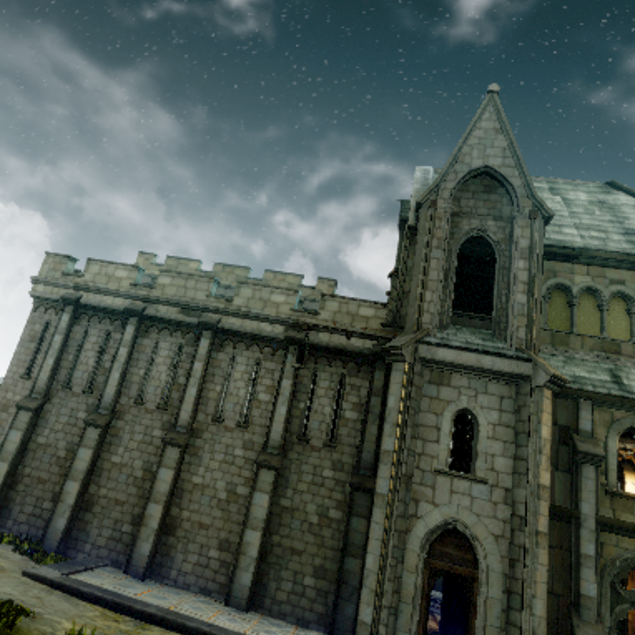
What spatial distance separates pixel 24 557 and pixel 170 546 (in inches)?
179

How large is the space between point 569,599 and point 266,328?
39.8 feet

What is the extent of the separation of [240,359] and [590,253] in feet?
44.1

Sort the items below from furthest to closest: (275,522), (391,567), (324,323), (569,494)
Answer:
(324,323) → (275,522) → (569,494) → (391,567)

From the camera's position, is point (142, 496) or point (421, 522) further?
point (142, 496)

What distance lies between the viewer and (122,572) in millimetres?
17518

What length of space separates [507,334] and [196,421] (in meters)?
11.1

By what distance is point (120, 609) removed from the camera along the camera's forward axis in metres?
13.9

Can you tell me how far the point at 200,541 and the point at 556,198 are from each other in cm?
2031

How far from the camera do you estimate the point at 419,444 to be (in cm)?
1693

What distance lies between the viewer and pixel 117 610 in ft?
45.8

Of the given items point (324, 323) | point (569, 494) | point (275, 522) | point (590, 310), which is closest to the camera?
point (569, 494)

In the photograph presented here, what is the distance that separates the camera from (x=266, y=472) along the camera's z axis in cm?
1848

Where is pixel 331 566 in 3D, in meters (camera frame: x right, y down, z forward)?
(0.31, 7.78, 17.86)

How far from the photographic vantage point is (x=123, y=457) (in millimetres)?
19426

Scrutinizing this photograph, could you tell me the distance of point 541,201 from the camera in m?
18.8

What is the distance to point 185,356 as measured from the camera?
67.5ft

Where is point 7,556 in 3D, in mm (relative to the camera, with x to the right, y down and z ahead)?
(-9472, 7207, 15936)

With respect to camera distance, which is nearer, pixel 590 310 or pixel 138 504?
pixel 138 504

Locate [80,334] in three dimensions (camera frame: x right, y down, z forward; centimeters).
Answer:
(-986, 71, 2119)

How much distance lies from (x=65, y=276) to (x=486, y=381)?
17.0 metres

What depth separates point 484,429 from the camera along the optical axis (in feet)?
55.5

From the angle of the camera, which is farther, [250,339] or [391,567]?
[250,339]
